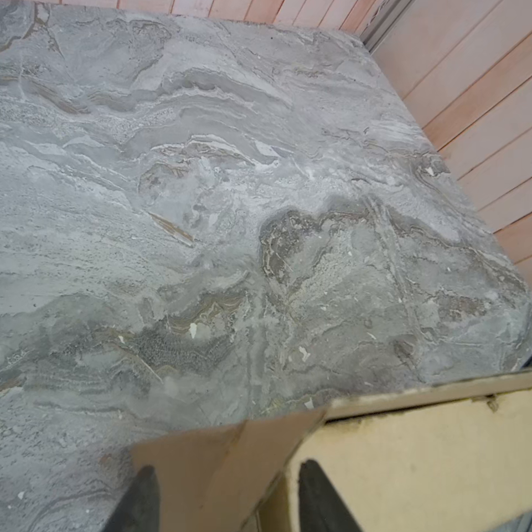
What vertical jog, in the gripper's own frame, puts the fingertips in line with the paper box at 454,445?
down by 40 mm
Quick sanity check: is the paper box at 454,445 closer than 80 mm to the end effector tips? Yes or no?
no
